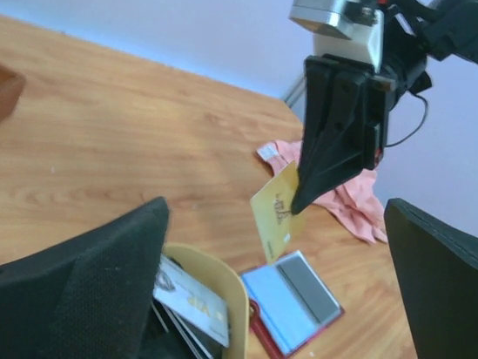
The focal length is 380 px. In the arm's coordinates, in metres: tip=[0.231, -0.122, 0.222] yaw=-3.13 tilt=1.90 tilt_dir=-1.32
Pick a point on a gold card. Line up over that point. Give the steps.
Gold card: at (280, 226)
Where the gripper would land: below the picture
Error right in the picture ≈ 0.064 m
Error up in the picture ≈ 0.127 m
Picture right, in the arm's axes = (cos(yaw), sin(yaw)) = (cos(-3.13), sin(-3.13)) = (-1.000, -0.012)
Picture up, in the arm's axes = (-sin(yaw), cos(yaw)) = (0.012, -1.000)
Move = error right × picture right + error up × picture up = 0.064 × (-1.000, -0.012) + 0.127 × (0.012, -1.000) = (-0.062, -0.128) m
Goal = tip + move = (0.231, -0.122) + (-0.062, -0.128) = (0.169, -0.250) m
Length of the move = √((-0.062)² + (-0.128)²) = 0.142 m
Already lined up (within 0.02 m)? 0.142 ≥ 0.02, so no
